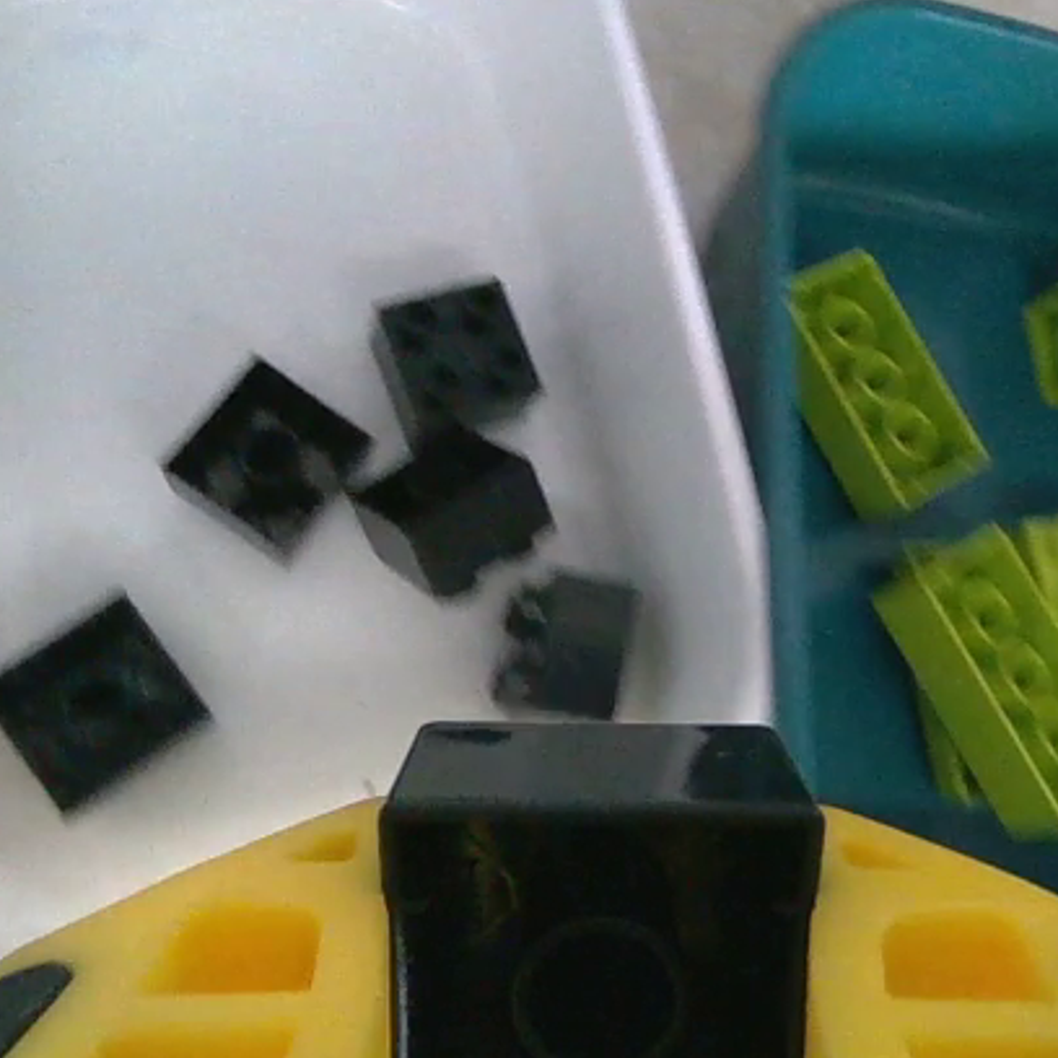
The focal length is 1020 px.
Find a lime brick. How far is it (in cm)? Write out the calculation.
Location: (890, 423)
Opposite edges: (800, 272), (930, 497)
Size in the image = √((930 - 800)² + (497 - 272)²) = 260 px
Real size ≈ 6.6 cm
Distance from the camera = focal length × real size / size in the image = 1020 × 6.6 / 260 = 25.9 cm
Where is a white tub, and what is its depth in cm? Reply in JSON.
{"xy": [128, 120], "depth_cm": 24.9}
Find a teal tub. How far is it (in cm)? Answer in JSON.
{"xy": [971, 146], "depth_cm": 29.0}
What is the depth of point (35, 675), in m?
0.192
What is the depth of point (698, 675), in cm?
20.5
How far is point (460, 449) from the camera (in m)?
0.230
